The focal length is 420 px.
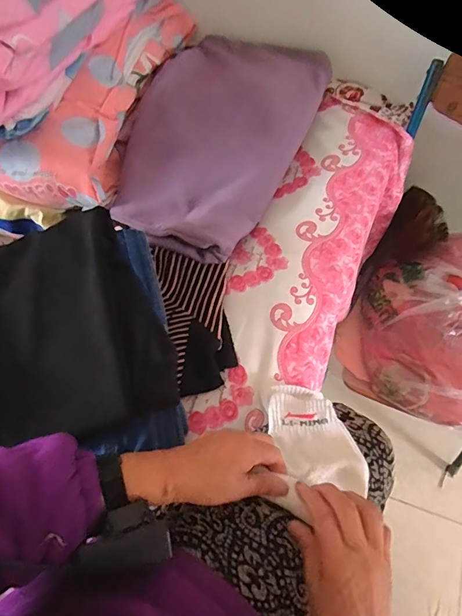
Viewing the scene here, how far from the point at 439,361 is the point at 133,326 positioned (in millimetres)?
531

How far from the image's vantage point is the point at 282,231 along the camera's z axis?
0.644 metres

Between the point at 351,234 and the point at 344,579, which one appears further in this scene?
the point at 351,234

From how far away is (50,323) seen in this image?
1.525 ft

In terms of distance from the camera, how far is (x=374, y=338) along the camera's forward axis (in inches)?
30.92

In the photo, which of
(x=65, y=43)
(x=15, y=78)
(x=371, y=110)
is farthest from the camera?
(x=371, y=110)

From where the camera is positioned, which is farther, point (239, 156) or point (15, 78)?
point (239, 156)

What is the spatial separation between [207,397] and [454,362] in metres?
0.439

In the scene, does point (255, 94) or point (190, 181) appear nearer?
point (190, 181)

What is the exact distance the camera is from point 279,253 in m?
0.622

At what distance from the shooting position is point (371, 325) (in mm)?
797

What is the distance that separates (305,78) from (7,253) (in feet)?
1.847

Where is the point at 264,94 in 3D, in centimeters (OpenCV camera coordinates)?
(5.7, -35.7, 70.0)

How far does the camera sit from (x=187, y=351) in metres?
0.542

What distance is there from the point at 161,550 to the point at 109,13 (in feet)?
2.387

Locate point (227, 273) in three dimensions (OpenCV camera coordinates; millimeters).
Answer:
(-6, -51, 618)

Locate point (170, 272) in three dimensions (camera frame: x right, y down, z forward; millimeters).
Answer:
(-88, -52, 613)

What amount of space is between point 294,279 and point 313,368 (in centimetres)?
12.8

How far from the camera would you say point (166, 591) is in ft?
1.180

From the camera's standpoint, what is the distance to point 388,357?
0.782 m

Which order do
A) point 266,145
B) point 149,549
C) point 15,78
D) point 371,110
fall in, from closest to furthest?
point 149,549 < point 15,78 < point 266,145 < point 371,110

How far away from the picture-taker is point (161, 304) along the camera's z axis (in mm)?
522

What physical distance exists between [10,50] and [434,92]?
62.5 cm
